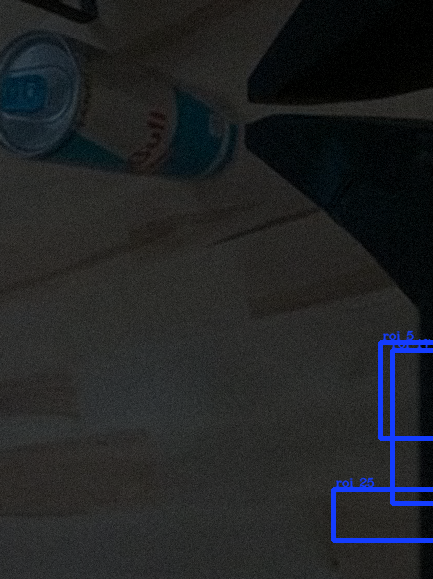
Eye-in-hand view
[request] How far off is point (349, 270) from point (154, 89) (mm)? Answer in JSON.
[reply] {"result_mm": 129}
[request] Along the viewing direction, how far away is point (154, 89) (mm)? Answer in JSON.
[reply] {"result_mm": 287}
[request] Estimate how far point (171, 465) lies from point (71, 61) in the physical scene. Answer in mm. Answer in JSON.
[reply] {"result_mm": 236}
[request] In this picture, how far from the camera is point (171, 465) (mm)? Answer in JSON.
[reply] {"result_mm": 393}
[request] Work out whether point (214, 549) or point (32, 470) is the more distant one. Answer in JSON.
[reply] {"result": "point (32, 470)"}
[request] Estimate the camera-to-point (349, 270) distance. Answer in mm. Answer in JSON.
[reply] {"result_mm": 337}
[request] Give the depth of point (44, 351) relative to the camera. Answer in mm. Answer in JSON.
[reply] {"result_mm": 434}
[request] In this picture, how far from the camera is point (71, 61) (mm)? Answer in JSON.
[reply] {"result_mm": 245}
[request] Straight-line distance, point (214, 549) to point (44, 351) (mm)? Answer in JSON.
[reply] {"result_mm": 152}
